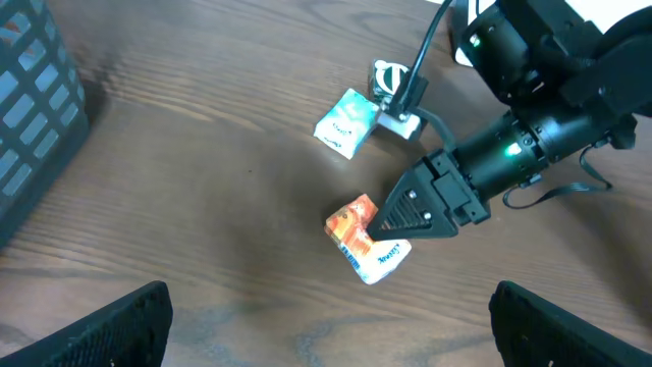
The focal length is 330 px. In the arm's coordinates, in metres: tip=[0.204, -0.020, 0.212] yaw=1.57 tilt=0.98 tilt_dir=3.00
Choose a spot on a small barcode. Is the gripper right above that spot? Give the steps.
Small barcode: at (344, 250)
Going straight down, the gripper lands at: (274, 345)
Gap right in the picture ≈ 0.059 m
Gap up in the picture ≈ 0.084 m
Picture right, in the arm's axes = (cos(yaw), sin(yaw)) = (cos(1.57), sin(1.57)) = (0.001, 1.000)
Picture up, in the arm's axes = (-sin(yaw), cos(yaw)) = (-1.000, 0.001)
Move = gap right * picture right + gap up * picture up = 0.059 * (0.001, 1.000) + 0.084 * (-1.000, 0.001) = (-0.084, 0.059) m
New position = tip + move = (0.204, -0.020) + (-0.084, 0.059) = (0.120, 0.039) m
Distance to move = sqrt((-0.084)^2 + 0.059^2) = 0.103 m
Lined up (within 0.02 m)? 0.103 >= 0.02, so no
